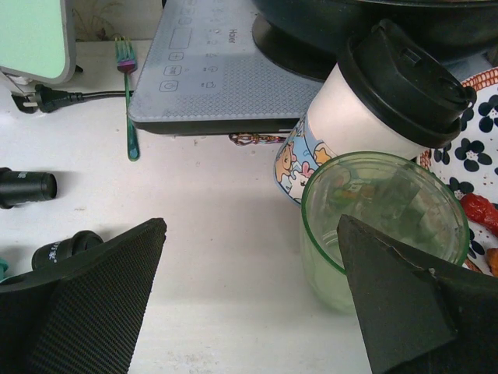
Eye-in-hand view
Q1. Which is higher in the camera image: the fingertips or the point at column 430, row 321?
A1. the fingertips

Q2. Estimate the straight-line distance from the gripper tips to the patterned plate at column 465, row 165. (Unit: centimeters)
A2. 20 centimeters

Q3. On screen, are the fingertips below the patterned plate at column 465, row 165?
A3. yes

